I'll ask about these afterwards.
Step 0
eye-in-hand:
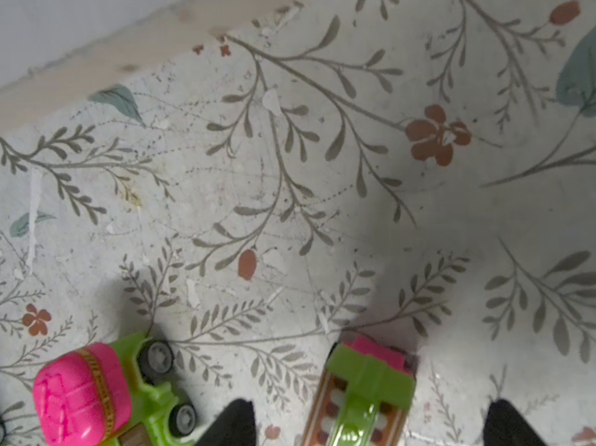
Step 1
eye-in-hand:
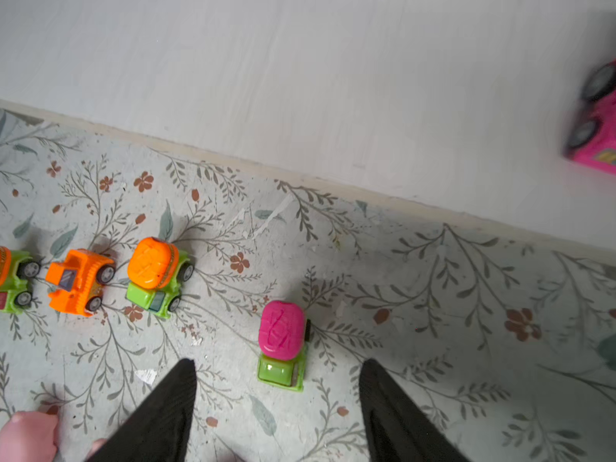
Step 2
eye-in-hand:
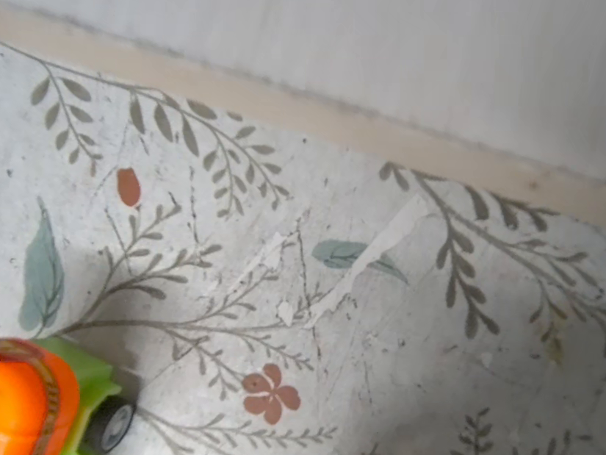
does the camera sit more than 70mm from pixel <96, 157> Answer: Yes
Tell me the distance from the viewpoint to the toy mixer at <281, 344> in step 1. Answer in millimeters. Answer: About 143mm.
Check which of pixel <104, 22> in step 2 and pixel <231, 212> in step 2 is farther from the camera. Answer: Pixel <231, 212> in step 2, by depth.
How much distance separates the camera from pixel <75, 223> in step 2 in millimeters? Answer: The camera is 142mm from pixel <75, 223> in step 2.
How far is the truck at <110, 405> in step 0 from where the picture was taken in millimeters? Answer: Roughly 146mm.
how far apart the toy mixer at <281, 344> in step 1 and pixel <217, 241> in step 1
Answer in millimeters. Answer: I'd say 88mm.
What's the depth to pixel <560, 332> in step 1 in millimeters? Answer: 170mm or so.
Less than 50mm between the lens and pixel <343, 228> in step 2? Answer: No
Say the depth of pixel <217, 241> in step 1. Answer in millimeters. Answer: Pixel <217, 241> in step 1 sits about 189mm away.
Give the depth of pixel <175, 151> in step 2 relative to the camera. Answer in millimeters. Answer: Maybe 138mm.
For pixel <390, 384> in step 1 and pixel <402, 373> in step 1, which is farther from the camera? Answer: That would be pixel <402, 373> in step 1.
